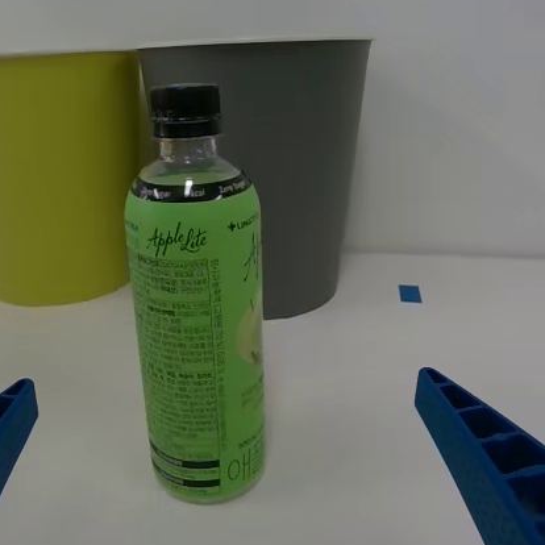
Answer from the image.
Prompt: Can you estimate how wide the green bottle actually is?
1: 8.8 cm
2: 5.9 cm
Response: 2

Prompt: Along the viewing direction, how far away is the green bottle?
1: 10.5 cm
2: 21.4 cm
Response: 2

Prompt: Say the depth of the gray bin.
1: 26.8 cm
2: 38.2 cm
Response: 2

